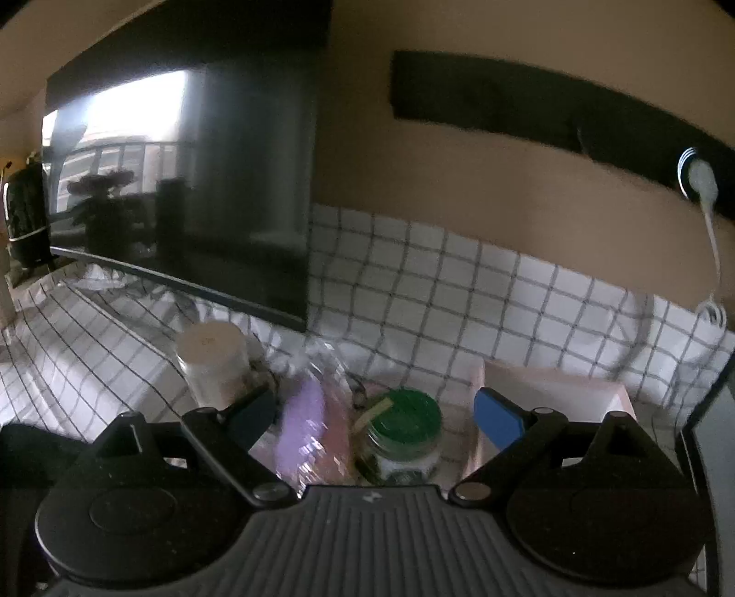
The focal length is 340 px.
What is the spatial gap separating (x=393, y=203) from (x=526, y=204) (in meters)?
0.162

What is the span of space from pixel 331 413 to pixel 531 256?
11.19 inches

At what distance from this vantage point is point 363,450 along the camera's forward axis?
0.283m

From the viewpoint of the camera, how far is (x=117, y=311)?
440mm

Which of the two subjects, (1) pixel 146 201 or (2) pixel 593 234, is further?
(1) pixel 146 201

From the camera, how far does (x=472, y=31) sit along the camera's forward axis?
0.850 feet

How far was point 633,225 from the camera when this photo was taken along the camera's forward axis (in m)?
0.293

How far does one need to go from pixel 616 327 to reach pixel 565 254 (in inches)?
4.53

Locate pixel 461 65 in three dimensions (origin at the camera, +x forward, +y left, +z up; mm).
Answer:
(282, -99, 262)

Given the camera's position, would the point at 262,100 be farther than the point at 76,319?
No

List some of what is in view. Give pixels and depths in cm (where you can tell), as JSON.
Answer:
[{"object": "green-lidded jar", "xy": [404, 432], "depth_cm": 27.4}, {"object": "dark screen", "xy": [183, 184], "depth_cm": 34.0}, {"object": "white cable", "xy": [712, 239]}, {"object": "pink box", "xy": [551, 395], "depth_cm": 35.7}]

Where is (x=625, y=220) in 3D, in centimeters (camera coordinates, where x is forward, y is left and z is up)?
(29.5, -29.2, 10.6)

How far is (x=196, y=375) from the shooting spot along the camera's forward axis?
11.75 inches

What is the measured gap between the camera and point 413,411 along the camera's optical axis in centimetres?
29.1

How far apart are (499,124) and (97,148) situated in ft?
1.890

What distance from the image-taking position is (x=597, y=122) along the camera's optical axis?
0.252m

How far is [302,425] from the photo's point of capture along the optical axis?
282 mm

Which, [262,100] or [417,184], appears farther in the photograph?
[417,184]
